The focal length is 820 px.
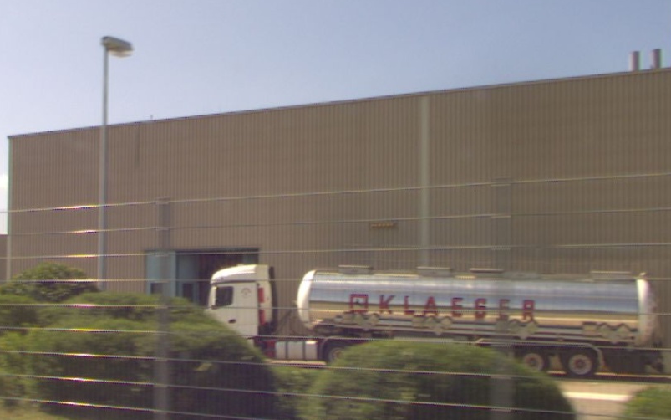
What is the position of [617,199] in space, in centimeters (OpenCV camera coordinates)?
(965, -27, 3200)

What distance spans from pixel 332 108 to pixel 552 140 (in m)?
8.42

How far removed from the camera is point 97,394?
32.5ft

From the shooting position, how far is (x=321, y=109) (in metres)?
35.2

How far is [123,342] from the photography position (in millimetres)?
9777

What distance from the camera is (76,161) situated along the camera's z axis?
125 feet

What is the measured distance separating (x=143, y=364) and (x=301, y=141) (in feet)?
84.9

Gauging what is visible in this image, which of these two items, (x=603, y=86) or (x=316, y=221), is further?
(x=316, y=221)

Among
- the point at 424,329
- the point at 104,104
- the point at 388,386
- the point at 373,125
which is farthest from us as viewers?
the point at 373,125

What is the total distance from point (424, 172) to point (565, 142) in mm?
5009

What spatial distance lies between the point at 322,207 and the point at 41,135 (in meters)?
14.8

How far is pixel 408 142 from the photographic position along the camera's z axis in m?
34.1

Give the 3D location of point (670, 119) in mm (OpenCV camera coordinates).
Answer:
(11222, -2889, 31851)

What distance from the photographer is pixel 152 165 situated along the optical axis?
37.0m

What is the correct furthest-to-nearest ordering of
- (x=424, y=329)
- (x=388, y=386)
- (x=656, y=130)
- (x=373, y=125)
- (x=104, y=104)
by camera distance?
(x=373, y=125)
(x=656, y=130)
(x=424, y=329)
(x=104, y=104)
(x=388, y=386)

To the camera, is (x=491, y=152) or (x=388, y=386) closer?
(x=388, y=386)

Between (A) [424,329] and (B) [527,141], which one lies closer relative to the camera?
(A) [424,329]

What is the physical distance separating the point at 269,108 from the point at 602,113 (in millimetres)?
12601

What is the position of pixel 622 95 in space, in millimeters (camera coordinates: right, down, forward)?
(9821, -3769, 32324)

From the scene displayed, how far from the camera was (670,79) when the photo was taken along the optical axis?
3201 cm

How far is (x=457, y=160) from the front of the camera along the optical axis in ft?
110

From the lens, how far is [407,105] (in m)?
34.3

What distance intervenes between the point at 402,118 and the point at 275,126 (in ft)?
17.4
